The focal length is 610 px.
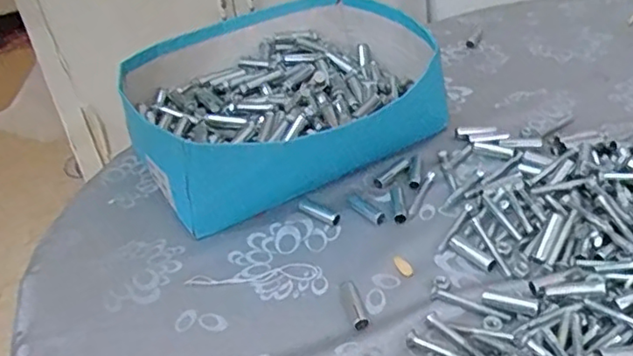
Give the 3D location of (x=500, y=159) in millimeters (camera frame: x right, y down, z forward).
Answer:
(171, -17, 562)

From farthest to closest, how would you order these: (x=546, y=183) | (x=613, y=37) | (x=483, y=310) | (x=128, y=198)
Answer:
(x=613, y=37) → (x=128, y=198) → (x=546, y=183) → (x=483, y=310)

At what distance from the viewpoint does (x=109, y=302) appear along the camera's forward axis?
1.577ft

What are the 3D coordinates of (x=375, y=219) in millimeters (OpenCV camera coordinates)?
(51, 36, 520)

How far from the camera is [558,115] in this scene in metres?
0.612

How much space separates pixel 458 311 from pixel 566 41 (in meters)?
0.443

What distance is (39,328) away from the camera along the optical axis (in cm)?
46.8

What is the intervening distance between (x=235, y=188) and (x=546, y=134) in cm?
30.7

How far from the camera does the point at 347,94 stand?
1.983ft

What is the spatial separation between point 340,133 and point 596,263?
21.8 cm

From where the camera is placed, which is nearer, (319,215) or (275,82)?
(319,215)

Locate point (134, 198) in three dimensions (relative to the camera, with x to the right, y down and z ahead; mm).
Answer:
(-175, 19, 585)

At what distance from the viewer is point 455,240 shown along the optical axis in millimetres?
486

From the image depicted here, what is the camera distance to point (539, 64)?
695 millimetres

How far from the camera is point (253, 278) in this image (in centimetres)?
48.4

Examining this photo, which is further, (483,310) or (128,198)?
(128,198)

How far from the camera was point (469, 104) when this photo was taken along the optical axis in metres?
0.653

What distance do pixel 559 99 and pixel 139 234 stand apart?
1.458 ft

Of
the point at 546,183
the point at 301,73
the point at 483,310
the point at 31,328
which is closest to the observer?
the point at 483,310

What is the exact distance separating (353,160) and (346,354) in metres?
0.199

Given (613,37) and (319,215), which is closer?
(319,215)

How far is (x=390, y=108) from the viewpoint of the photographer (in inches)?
20.51

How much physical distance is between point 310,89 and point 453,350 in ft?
0.980
